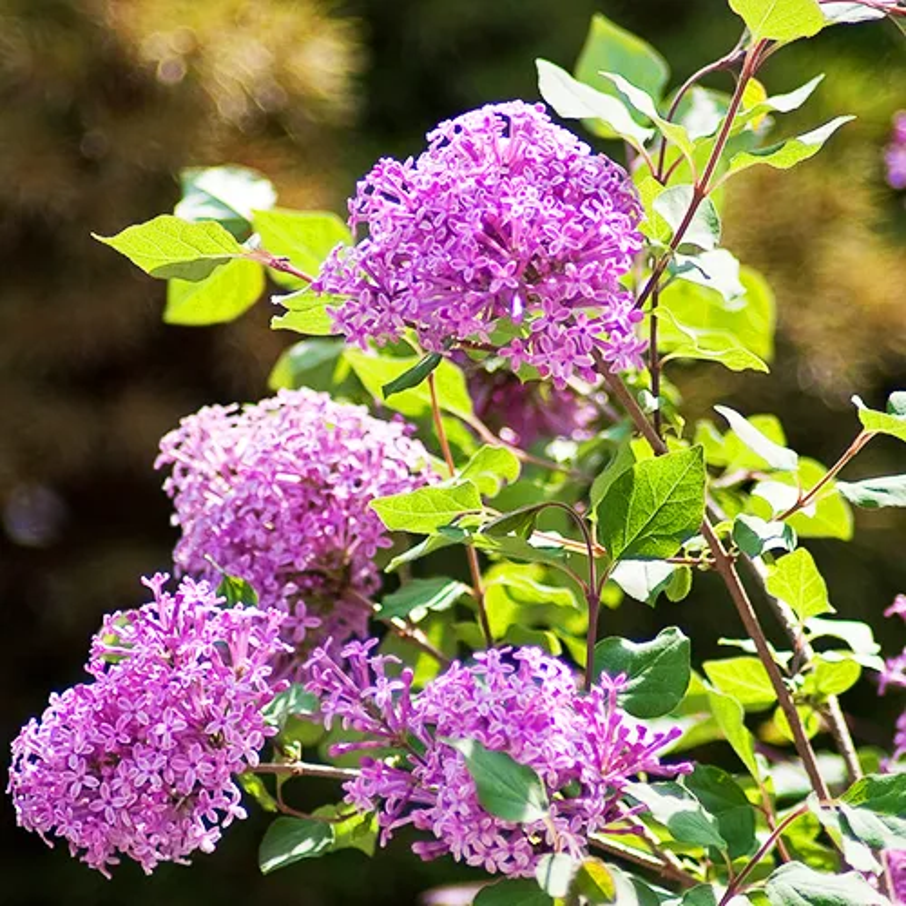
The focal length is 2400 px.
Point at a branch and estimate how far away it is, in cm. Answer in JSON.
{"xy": [468, 551], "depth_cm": 67.0}
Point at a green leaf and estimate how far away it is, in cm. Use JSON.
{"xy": [176, 247], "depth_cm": 61.8}
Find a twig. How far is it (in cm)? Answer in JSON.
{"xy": [738, 597], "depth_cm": 59.8}
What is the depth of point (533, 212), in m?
0.546
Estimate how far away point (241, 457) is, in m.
0.702
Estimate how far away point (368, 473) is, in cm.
68.3
